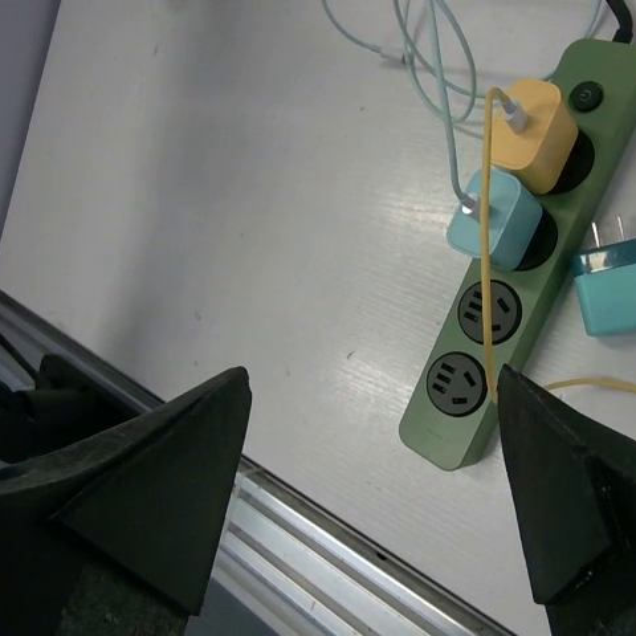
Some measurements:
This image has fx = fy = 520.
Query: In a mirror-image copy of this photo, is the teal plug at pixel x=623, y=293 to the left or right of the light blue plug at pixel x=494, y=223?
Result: left
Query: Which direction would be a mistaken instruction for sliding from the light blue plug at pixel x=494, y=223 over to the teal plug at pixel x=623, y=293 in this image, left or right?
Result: left
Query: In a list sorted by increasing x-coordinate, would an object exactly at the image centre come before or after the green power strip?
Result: before
